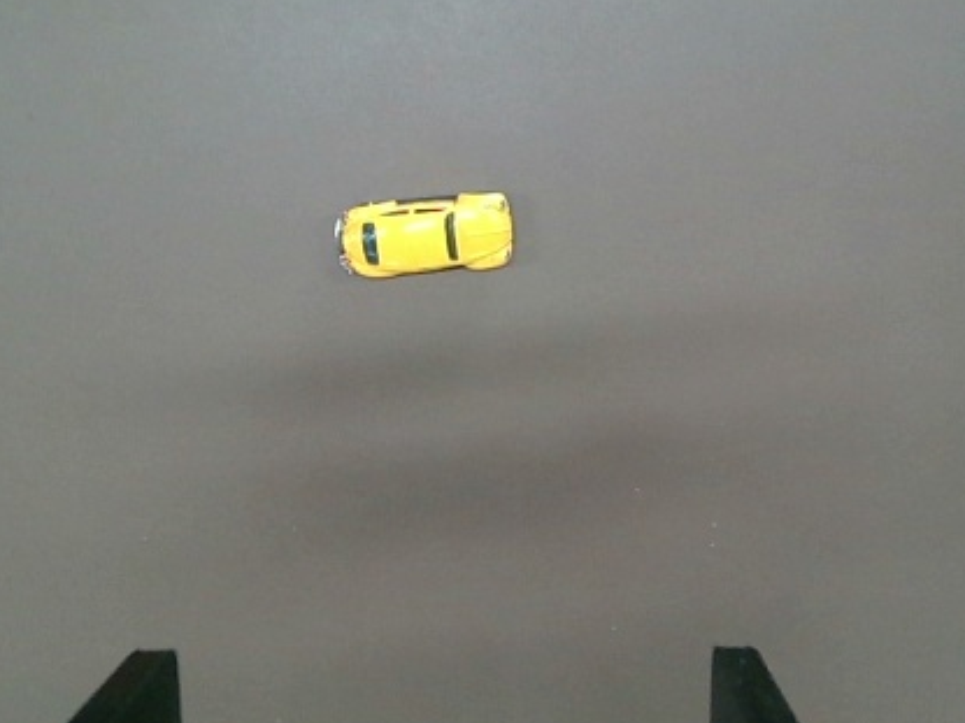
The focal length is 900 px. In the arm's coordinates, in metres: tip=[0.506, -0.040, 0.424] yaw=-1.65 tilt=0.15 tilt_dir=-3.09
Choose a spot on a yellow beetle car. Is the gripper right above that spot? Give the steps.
Yellow beetle car: pixel (442, 231)
Spot straight below the gripper: (474, 263)
Gap right in the picture ≈ -0.019 m
Gap up in the picture ≈ 0.022 m
Picture right, in the arm's axes = (cos(yaw), sin(yaw)) = (cos(-1.65), sin(-1.65)) = (-0.079, -0.997)
Picture up, in the arm's axes = (-sin(yaw), cos(yaw)) = (0.997, -0.079)
Move = gap right * picture right + gap up * picture up = -0.019 * (-0.079, -0.997) + 0.022 * (0.997, -0.079) = (0.023, 0.017) m
New position = tip + move = (0.506, -0.040) + (0.023, 0.017) = (0.529, -0.023) m
Length of the move = sqrt(0.023^2 + 0.017^2) = 0.029 m
Lined up (within 0.02 m)? 0.029 >= 0.02, so no
